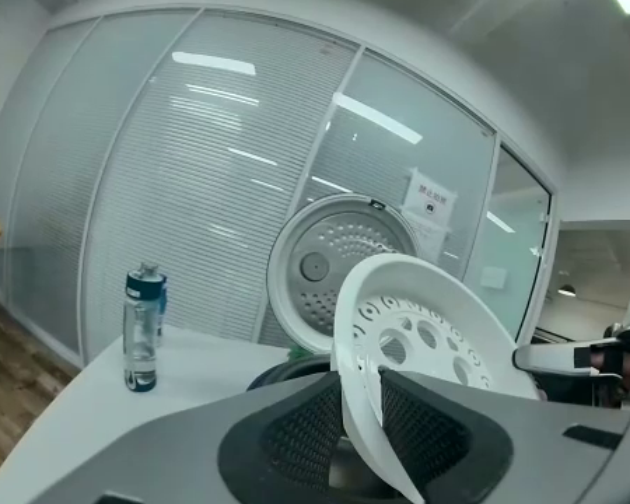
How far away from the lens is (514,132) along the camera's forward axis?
1.081 meters

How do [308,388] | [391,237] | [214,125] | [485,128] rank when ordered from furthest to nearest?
[485,128] → [214,125] → [391,237] → [308,388]

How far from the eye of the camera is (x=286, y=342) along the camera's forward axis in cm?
101.5

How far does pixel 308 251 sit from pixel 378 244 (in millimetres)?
121

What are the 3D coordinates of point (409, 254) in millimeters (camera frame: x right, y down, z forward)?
(168, 2, 355)

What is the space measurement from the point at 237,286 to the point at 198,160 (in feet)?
2.038

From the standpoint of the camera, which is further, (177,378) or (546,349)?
(177,378)

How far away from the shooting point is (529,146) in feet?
3.602

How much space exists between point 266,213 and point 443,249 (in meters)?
0.973

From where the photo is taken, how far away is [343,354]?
10.6 cm

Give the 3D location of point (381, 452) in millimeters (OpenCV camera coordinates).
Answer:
(28, 99, 75)

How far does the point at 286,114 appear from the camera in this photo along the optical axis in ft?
3.187

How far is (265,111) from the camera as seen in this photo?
963 millimetres

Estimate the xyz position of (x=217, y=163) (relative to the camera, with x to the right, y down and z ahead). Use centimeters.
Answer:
(-46.3, -41.4, 95.6)

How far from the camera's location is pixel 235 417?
6.4 centimetres

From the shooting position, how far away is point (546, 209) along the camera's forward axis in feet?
3.987

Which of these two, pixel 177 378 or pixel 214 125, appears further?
pixel 214 125

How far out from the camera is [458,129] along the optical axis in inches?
41.50

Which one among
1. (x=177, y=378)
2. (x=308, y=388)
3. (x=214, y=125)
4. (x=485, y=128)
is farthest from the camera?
(x=485, y=128)

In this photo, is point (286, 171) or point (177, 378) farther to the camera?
point (286, 171)

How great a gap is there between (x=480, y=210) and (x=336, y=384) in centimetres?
147.1

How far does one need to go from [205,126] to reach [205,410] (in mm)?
1209

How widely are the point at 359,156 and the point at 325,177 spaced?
209 millimetres
